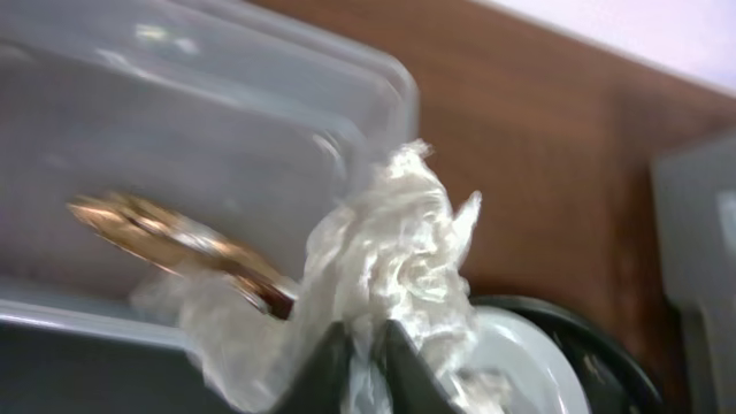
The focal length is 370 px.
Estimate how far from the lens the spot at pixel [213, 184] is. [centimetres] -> 28.6 centimetres
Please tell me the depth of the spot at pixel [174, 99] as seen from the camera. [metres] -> 0.295 metres
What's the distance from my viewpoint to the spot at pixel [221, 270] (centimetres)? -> 24.9 centimetres
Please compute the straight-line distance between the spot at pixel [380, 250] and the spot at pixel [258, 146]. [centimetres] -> 22.6 centimetres
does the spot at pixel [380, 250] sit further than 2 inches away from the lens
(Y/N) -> Y
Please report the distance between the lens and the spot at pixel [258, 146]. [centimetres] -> 30.4 centimetres
